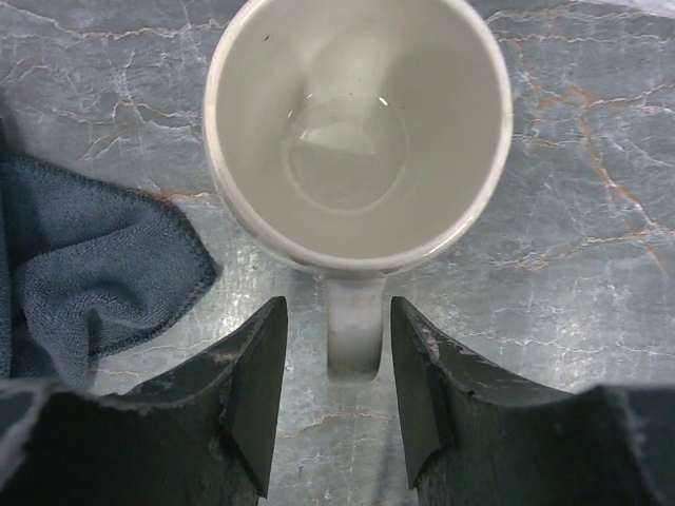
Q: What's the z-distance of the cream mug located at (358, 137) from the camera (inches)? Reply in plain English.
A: From where the picture was taken, the cream mug located at (358, 137) is about 7.3 in away.
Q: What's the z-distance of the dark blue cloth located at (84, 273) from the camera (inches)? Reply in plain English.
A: From where the picture was taken, the dark blue cloth located at (84, 273) is about 7.1 in away.
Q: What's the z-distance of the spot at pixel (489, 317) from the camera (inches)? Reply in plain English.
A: From where the picture was taken, the spot at pixel (489, 317) is about 8.0 in away.
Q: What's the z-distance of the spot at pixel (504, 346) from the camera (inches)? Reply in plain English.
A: From where the picture was taken, the spot at pixel (504, 346) is about 8.1 in away.
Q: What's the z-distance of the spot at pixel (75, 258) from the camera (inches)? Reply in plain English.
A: From where the picture was taken, the spot at pixel (75, 258) is about 7.0 in away.
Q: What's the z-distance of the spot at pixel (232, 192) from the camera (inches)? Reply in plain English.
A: From where the picture was taken, the spot at pixel (232, 192) is about 4.1 in away.
